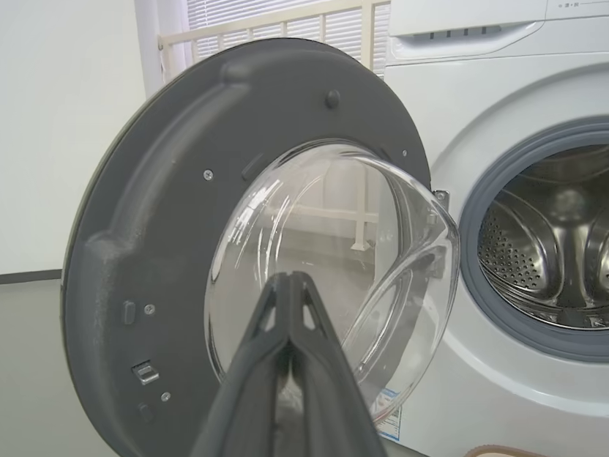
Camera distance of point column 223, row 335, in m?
0.288

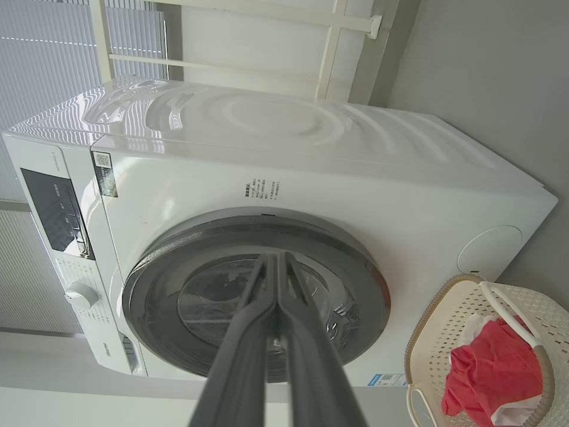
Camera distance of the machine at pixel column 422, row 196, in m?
0.433

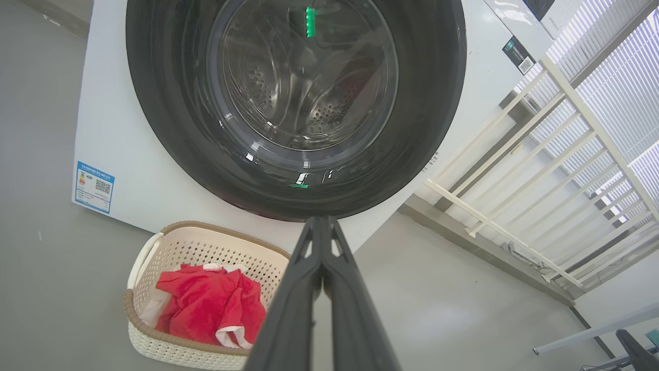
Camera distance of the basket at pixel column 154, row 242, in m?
0.403

